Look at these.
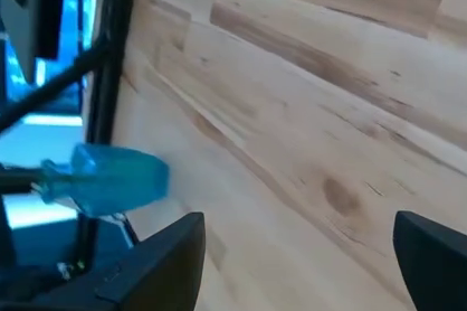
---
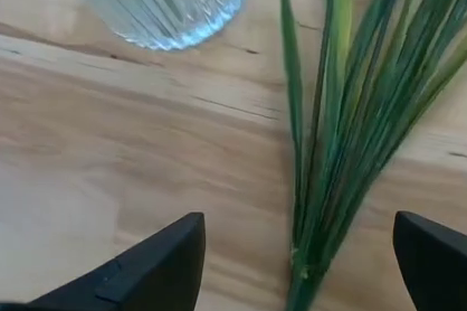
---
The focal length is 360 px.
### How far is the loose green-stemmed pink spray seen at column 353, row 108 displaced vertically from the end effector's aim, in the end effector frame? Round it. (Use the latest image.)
3 cm up

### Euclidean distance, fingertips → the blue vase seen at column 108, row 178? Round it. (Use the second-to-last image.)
About 34 cm

